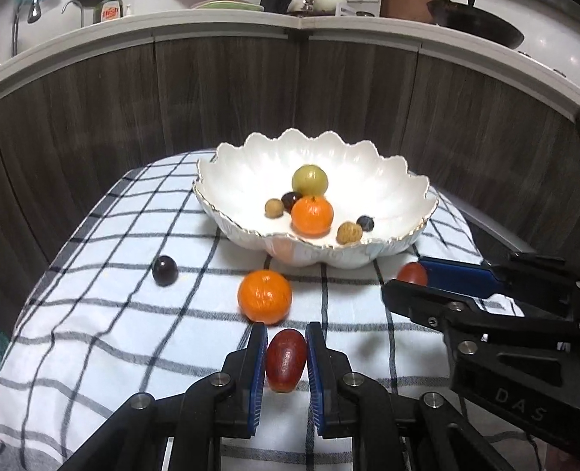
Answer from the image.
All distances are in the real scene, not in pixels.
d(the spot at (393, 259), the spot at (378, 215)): 7.4 centimetres
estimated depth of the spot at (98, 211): 31.5 centimetres
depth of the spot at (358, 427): 5.6 centimetres
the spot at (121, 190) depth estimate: 36.6 centimetres
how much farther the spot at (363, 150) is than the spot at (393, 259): 10.7 centimetres
